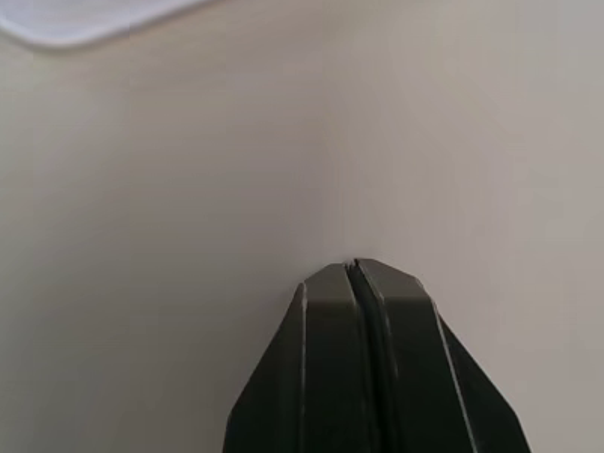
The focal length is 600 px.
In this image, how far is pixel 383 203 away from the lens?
104 mm

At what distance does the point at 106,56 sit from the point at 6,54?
17 millimetres

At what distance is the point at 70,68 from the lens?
0.109 m

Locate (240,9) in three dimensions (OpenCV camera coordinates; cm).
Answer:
(-1.1, -3.9, 11.1)

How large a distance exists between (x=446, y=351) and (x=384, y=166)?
1.82 inches

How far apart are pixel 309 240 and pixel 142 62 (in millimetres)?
44

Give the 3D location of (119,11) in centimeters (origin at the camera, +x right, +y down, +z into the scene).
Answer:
(-3.3, -3.9, 10.9)

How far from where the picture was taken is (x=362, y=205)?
4.11 inches

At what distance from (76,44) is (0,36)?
0.042ft

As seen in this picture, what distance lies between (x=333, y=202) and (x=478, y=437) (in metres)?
0.054

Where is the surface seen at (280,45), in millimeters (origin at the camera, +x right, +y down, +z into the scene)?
(-4, -33, 110)

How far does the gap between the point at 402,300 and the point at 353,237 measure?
3.2cm

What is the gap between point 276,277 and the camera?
0.322ft

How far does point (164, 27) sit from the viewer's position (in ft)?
0.361

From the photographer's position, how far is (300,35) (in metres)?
0.111

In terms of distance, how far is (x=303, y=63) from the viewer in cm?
11.0

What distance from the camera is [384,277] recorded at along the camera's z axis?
8.1 cm

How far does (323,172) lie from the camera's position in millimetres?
106
